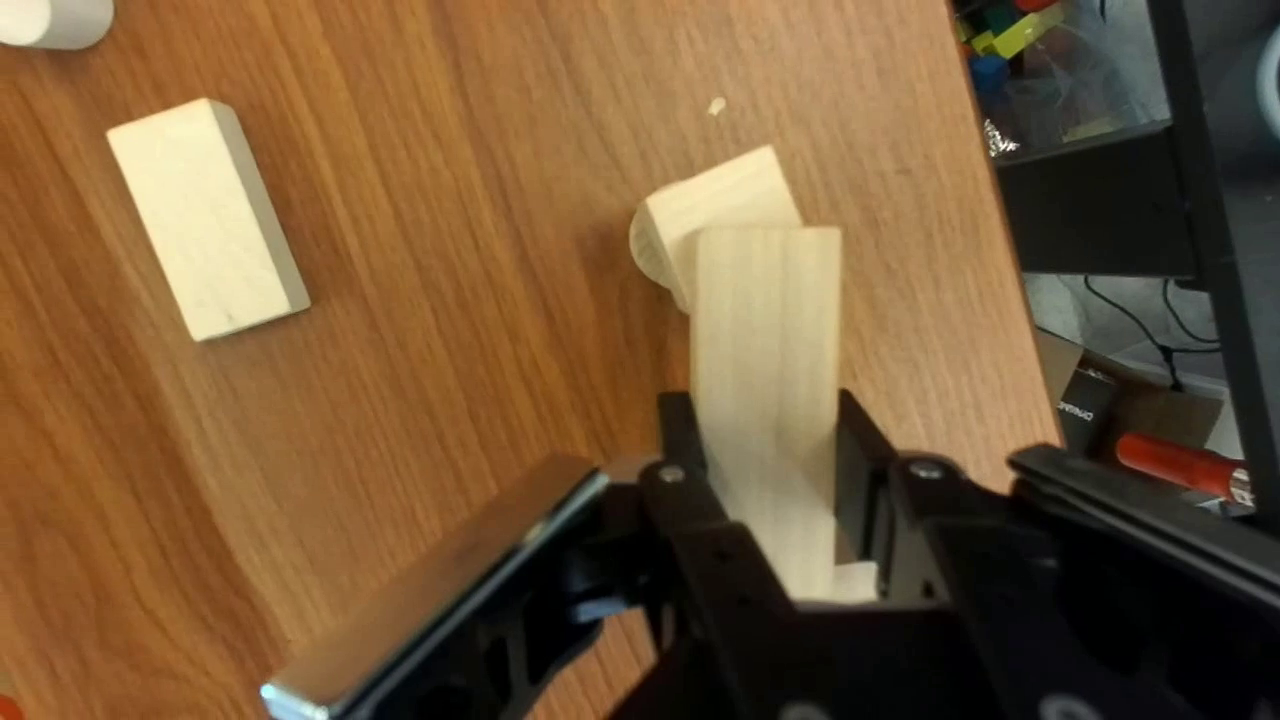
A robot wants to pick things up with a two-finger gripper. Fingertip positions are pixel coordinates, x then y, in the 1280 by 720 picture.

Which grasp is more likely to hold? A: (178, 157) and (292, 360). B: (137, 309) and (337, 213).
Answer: B

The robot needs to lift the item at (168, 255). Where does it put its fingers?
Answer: [[134, 252], [308, 195]]

